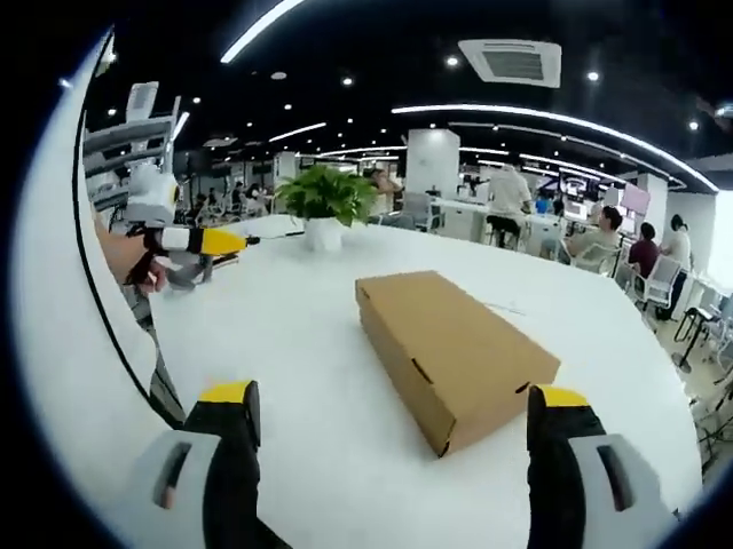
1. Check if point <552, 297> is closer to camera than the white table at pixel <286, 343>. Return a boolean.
false
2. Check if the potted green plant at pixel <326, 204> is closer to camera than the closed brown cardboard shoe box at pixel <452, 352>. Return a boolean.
false
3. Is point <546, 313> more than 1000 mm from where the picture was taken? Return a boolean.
false
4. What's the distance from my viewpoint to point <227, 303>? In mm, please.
472 mm
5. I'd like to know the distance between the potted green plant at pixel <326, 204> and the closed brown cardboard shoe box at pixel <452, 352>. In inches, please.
26 in
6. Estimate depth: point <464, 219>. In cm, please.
310 cm
